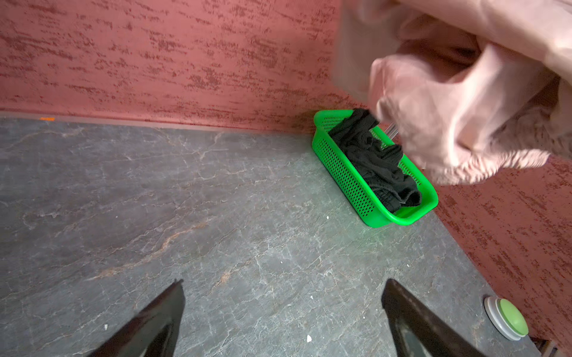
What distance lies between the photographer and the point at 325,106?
0.656 m

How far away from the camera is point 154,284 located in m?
0.303

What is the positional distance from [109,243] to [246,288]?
22.6 centimetres

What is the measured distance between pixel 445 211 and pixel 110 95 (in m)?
1.043

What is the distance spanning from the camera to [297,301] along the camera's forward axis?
1.194ft

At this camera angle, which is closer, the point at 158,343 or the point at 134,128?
the point at 158,343

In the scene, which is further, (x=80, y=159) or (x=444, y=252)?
(x=444, y=252)

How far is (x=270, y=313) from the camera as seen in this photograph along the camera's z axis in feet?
1.107

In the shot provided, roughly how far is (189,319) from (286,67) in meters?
0.521

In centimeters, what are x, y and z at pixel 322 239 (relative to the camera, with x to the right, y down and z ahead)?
(8.9, 13.4, 46.4)

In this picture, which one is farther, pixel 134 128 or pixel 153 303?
pixel 134 128

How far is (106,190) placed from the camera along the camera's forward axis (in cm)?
35.6

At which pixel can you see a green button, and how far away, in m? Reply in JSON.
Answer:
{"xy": [511, 318], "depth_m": 0.487}

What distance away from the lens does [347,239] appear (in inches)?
19.34

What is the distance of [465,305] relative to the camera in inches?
19.68

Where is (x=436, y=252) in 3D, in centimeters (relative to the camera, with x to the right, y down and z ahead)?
(44.3, 20.4, 58.0)

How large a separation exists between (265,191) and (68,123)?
416 mm

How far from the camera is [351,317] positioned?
0.381 m
